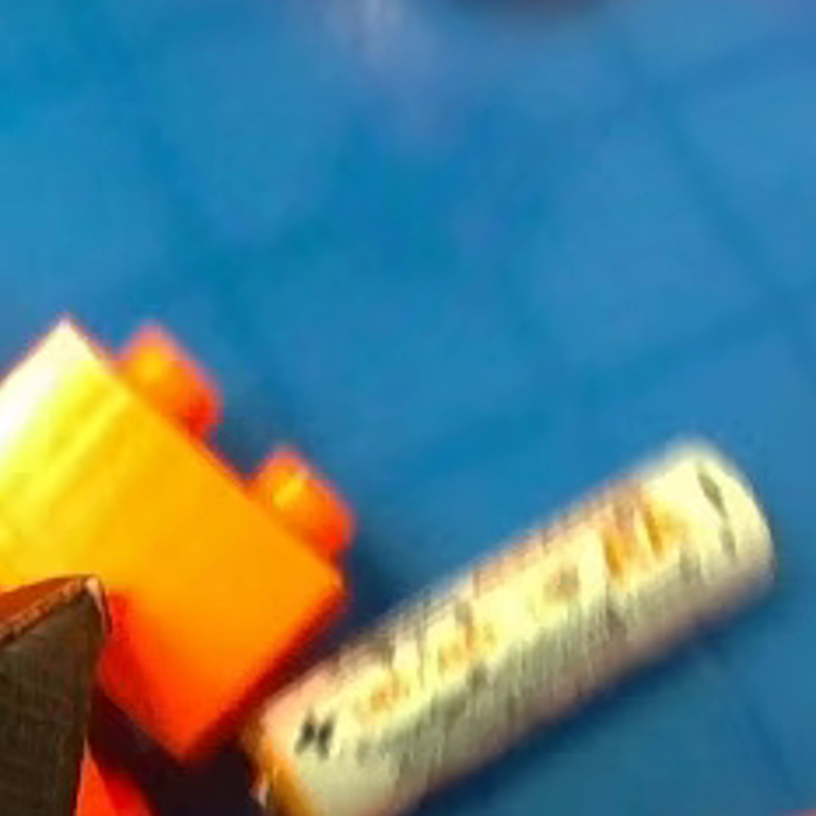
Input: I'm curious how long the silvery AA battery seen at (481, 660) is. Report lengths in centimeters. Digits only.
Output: 4.8
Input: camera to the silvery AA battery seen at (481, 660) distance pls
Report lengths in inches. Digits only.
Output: 4.3
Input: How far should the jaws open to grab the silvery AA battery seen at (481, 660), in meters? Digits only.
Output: 0.014
